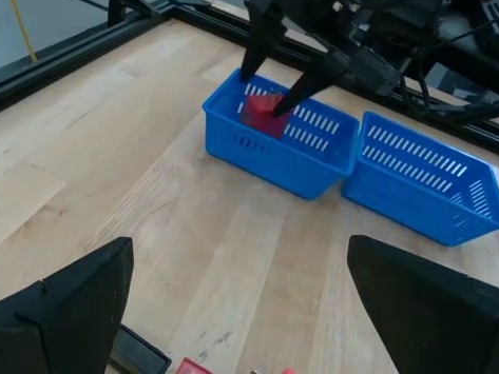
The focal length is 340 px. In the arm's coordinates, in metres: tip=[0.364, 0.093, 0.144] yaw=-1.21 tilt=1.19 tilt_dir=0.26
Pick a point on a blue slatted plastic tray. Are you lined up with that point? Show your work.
Blue slatted plastic tray: at (424, 201)
Where the gripper would land if lowered vertically: below the picture
Error right in the picture ≈ 0.225 m
Error up in the picture ≈ 0.163 m
Picture right, in the arm's axes = (cos(yaw), sin(yaw)) = (cos(-1.21), sin(-1.21)) = (0.353, -0.936)
Picture up, in the arm's axes = (-sin(yaw), cos(yaw)) = (0.936, 0.353)
Move = error right * picture right + error up * picture up = 0.225 * (0.353, -0.936) + 0.163 * (0.936, 0.353) = (0.232, -0.153) m
Target = tip + move = (0.364, 0.093) + (0.232, -0.153) = (0.596, -0.060) m
Distance to move = sqrt(0.232^2 + (-0.153)^2) = 0.278 m
Lined up (within 0.02 m)? 0.278 >= 0.02, so no
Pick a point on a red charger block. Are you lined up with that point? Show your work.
Red charger block: at (258, 119)
Where the gripper would land if lowered vertically: below the picture
Error right in the picture ≈ 0.066 m
Error up in the picture ≈ 0.246 m
Picture right, in the arm's axes = (cos(yaw), sin(yaw)) = (cos(-1.21), sin(-1.21)) = (0.353, -0.936)
Picture up, in the arm's axes = (-sin(yaw), cos(yaw)) = (0.936, 0.353)
Move = error right * picture right + error up * picture up = 0.066 * (0.353, -0.936) + 0.246 * (0.936, 0.353) = (0.254, 0.025) m
Target = tip + move = (0.364, 0.093) + (0.254, 0.025) = (0.618, 0.118) m
Distance to move = sqrt(0.254^2 + 0.025^2) = 0.255 m
Lined up (within 0.02 m)? 0.255 >= 0.02, so no
